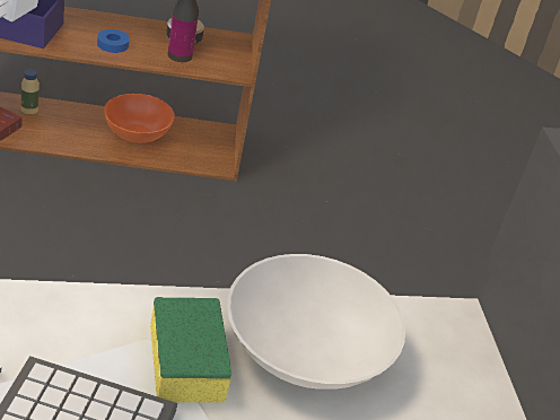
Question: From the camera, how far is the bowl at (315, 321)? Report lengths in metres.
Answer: 0.923

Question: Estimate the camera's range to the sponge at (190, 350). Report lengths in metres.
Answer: 0.820

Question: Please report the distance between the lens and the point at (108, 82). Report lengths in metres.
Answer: 2.598

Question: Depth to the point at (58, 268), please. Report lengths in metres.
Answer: 2.024

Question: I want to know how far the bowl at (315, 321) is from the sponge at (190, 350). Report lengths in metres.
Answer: 0.149

